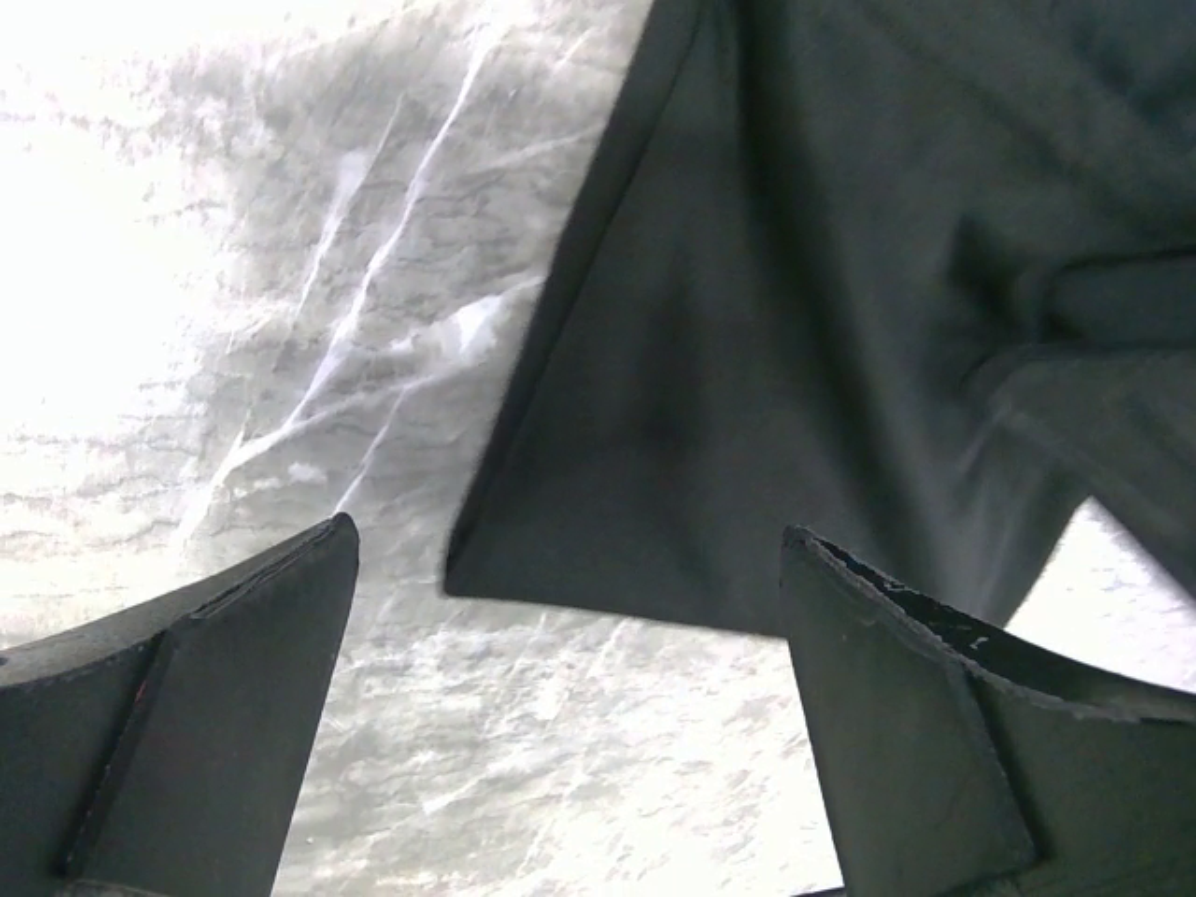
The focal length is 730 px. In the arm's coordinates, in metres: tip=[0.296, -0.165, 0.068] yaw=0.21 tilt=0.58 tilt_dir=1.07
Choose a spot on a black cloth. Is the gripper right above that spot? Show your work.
Black cloth: pixel (841, 200)
Going straight down, the gripper lands at: (492, 434)
Error right in the picture ≈ 0.098 m
Error up in the picture ≈ 0.057 m
Picture right, in the arm's axes = (cos(yaw), sin(yaw)) = (cos(0.21), sin(0.21)) = (0.978, 0.208)
Picture up, in the arm's axes = (-sin(yaw), cos(yaw)) = (-0.208, 0.978)
Move = error right × picture right + error up × picture up = 0.098 × (0.978, 0.208) + 0.057 × (-0.208, 0.978) = (0.084, 0.076) m
New position = tip + move = (0.296, -0.165) + (0.084, 0.076) = (0.380, -0.089) m
Length of the move = √(0.084² + 0.076²) = 0.113 m
Lined up (within 0.02 m)? 0.113 ≥ 0.02, so no
